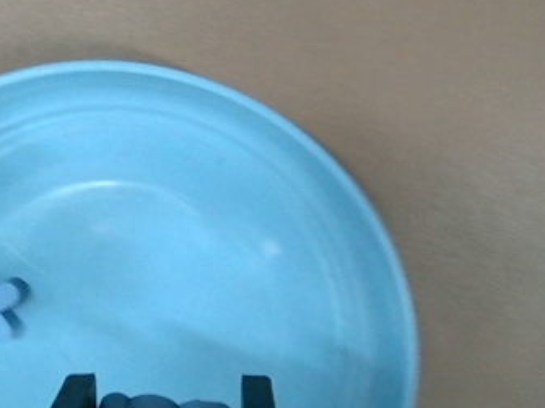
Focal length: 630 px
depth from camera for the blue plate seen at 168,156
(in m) 0.21
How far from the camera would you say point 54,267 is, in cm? 21
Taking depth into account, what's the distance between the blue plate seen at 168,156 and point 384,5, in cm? 9
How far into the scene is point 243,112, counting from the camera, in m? 0.19
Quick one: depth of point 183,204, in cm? 21
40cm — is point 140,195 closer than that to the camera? yes
